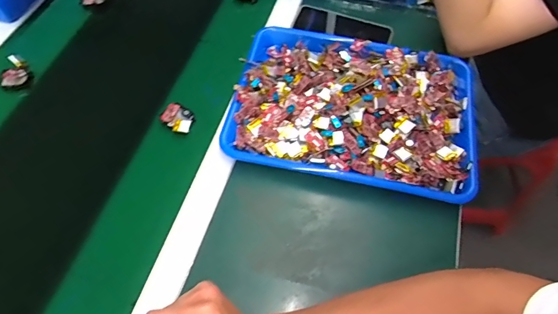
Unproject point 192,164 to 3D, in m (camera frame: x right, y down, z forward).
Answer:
(-0.118, 0.010, 0.534)

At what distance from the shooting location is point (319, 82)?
0.568m

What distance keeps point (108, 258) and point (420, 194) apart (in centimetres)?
38.2

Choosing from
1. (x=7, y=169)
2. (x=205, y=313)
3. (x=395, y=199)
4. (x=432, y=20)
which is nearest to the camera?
(x=205, y=313)

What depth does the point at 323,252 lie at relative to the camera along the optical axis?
0.454m

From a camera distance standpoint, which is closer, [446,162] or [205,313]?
[205,313]

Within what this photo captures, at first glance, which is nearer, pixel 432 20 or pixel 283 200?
pixel 283 200

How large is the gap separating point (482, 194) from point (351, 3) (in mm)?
785

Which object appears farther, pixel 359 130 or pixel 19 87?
pixel 19 87

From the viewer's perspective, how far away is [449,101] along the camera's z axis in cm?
54.2

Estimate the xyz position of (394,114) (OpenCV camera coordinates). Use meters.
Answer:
(0.154, -0.056, 0.524)

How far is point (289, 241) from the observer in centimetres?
47.8

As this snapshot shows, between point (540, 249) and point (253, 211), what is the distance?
103.5 cm

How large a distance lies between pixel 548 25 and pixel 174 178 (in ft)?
1.829

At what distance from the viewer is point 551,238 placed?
1135 millimetres

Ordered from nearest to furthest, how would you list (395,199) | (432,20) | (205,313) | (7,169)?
1. (205,313)
2. (395,199)
3. (7,169)
4. (432,20)

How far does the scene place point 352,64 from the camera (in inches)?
22.40

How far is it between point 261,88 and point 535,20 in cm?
39.7

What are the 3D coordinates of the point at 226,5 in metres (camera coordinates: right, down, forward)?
(-0.092, -0.267, 0.690)

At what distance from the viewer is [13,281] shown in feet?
1.782

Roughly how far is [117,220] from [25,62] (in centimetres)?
32.2

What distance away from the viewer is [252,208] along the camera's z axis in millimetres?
495

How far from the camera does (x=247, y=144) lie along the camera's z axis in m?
0.515
